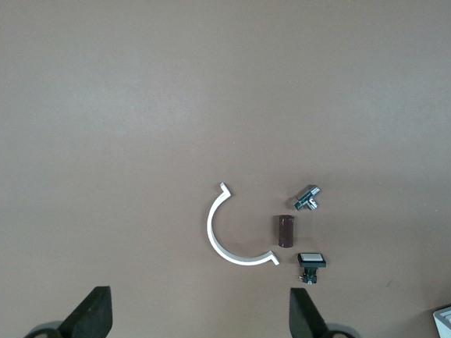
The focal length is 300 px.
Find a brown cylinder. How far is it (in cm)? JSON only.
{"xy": [287, 220], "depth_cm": 59.6}
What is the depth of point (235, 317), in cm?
66.0
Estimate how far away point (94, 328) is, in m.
0.13
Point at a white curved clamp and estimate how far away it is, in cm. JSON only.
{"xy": [269, 255], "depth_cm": 61.2}
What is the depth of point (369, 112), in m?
0.57
